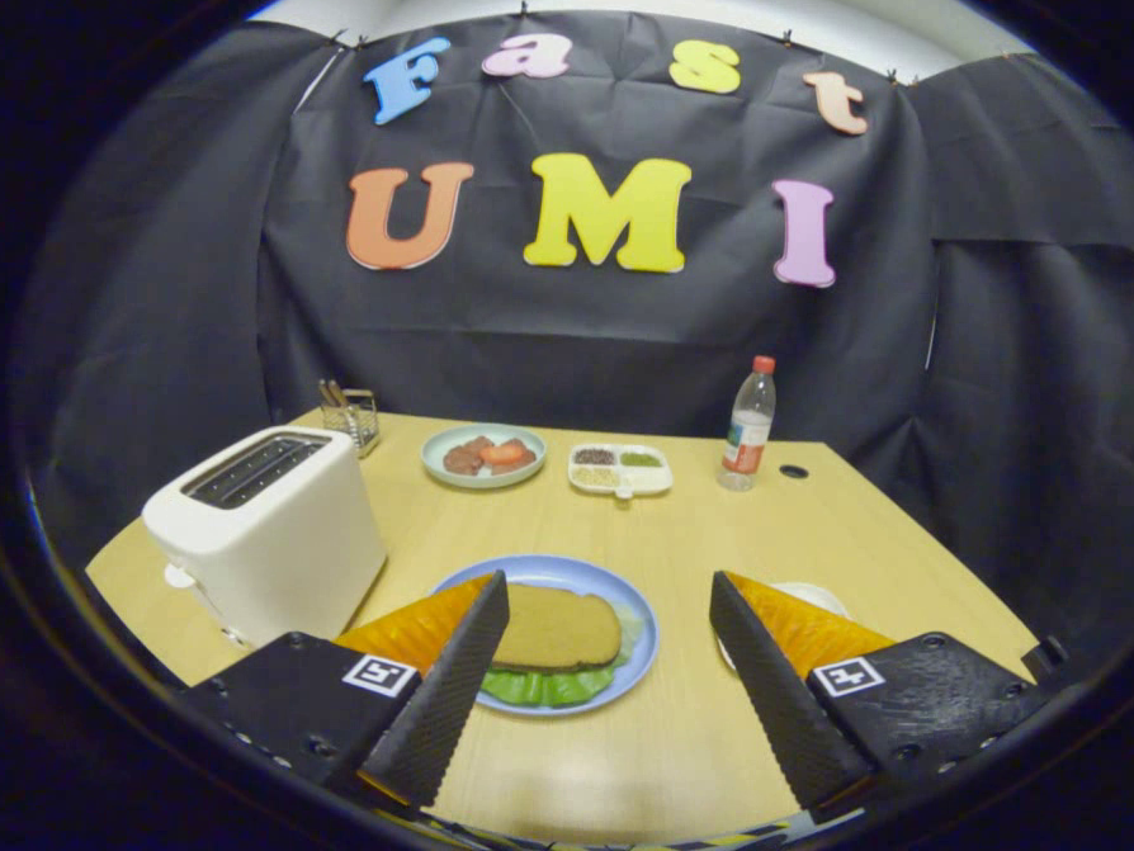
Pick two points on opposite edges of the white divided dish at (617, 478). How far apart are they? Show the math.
Real span ≈ 16.4 cm
Edges: (567, 469), (671, 473)
Span in pixels = √((671 - 567)² + (473 - 469)²) = 104 px
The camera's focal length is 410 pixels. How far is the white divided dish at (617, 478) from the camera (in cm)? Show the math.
Distance = focal length · real span / span in pixels = 410 · 16.4 / 104 = 64.7 cm
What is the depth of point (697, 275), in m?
0.88
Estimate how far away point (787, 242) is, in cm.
85.3
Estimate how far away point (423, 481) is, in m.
0.55
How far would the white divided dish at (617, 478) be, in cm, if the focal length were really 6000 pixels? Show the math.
Distance = focal length · real span / span in pixels = 6000 · 16.4 / 104 = 946.2 cm
